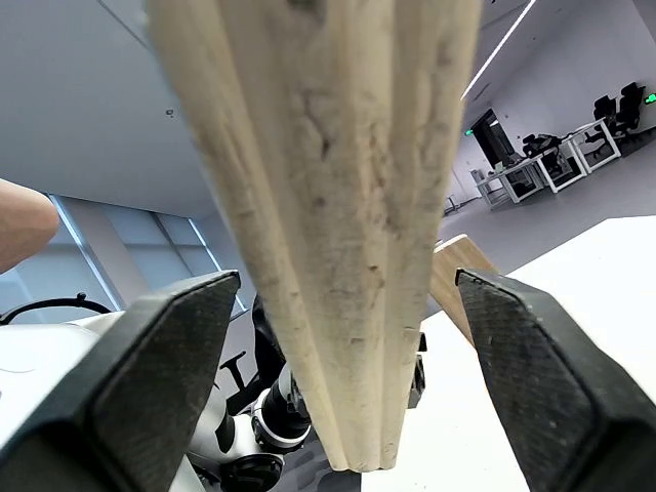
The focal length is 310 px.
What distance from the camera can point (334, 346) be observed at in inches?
3.51

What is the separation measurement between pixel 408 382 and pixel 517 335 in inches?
1.93

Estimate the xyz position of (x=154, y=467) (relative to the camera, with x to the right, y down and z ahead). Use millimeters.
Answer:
(-35, 40, 60)

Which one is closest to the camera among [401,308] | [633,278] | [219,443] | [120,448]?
[120,448]

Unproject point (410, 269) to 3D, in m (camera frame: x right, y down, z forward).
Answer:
(0.016, 0.002, 0.067)

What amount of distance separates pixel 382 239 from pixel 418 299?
0.79 inches

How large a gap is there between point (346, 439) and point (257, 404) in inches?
8.83

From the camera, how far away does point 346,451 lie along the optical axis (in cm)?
14.8

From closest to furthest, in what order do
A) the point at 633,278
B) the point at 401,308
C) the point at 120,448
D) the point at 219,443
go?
1. the point at 120,448
2. the point at 401,308
3. the point at 219,443
4. the point at 633,278

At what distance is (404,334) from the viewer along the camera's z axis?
0.08m

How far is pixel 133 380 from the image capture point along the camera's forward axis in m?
0.06

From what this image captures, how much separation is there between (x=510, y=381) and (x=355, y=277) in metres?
0.04

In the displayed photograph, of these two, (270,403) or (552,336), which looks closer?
(552,336)

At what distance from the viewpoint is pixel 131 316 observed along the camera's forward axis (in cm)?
6.5

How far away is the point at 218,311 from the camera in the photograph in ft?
0.29

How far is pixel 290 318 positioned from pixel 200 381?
1.07 inches

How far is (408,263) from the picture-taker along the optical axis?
0.07 m

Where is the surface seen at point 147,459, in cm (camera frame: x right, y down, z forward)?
(-3.5, 3.7, 5.8)

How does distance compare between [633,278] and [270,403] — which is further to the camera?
[633,278]

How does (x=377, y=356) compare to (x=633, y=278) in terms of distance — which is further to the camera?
(x=633, y=278)

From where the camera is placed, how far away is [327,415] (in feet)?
0.40

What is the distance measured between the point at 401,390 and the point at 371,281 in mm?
59

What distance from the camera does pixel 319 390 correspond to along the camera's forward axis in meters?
0.11
